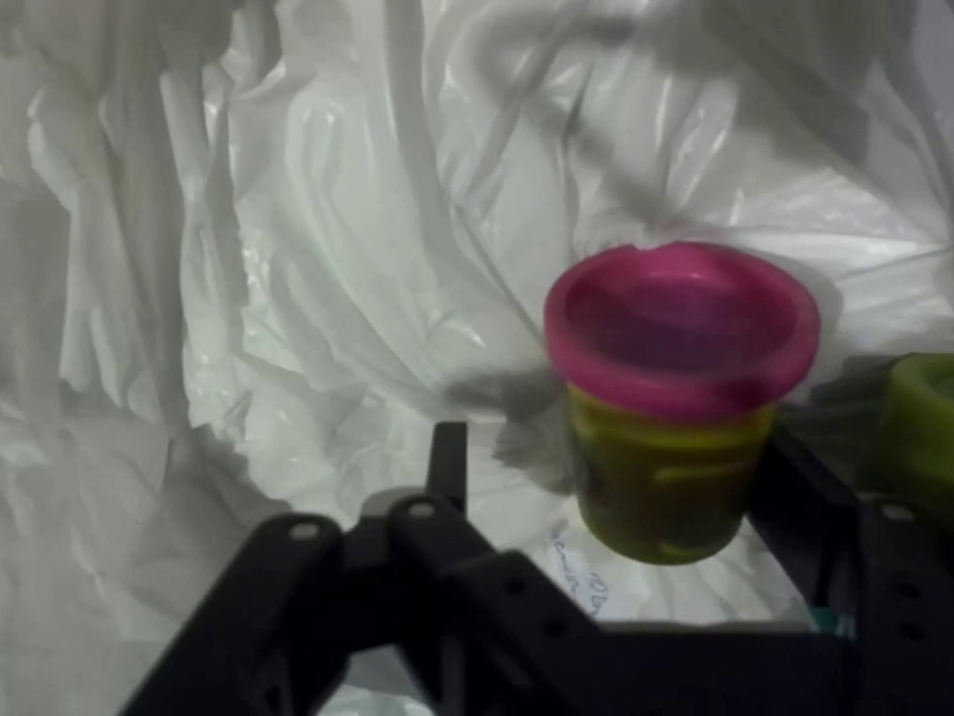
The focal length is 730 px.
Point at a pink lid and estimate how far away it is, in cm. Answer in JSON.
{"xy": [682, 324], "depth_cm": 14.5}
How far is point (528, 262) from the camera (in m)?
0.167
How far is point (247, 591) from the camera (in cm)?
10.0
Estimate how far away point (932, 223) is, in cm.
14.3
